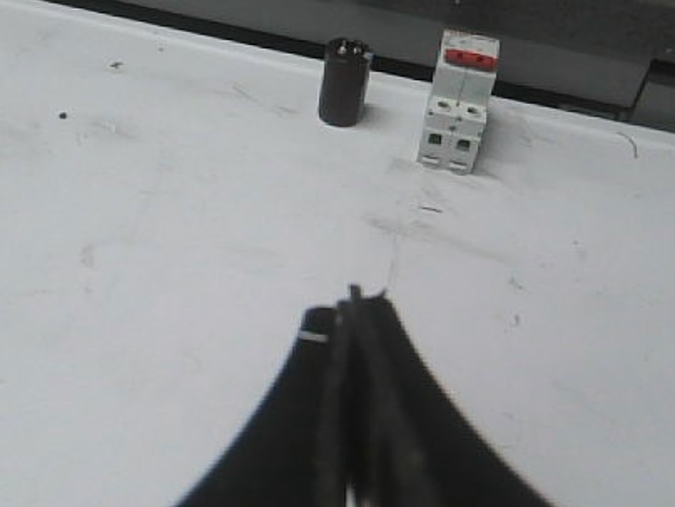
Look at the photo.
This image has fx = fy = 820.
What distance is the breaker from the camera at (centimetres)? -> Close to 48.9 centimeters.
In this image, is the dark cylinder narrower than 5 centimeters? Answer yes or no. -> yes
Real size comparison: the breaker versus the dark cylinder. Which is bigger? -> That would be the breaker.
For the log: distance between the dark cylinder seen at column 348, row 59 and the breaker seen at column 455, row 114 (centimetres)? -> My estimate is 7.7 centimeters.
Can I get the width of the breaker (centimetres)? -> Just about 3.4 centimeters.
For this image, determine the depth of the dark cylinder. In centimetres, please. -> The depth is 51.4 centimeters.
